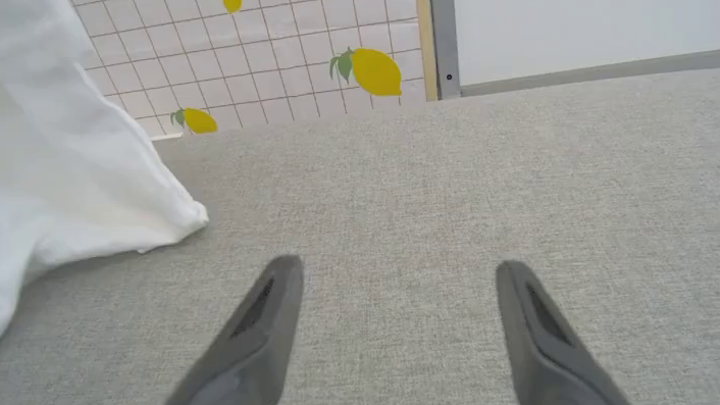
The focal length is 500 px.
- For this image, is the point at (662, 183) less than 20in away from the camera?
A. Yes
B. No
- A.
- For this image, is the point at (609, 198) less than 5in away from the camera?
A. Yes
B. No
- B.
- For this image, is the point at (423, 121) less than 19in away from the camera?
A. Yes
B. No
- A.
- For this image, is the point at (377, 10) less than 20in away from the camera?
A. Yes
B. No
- B.
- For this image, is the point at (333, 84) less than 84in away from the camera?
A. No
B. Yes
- B.
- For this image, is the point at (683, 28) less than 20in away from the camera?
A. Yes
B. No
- B.
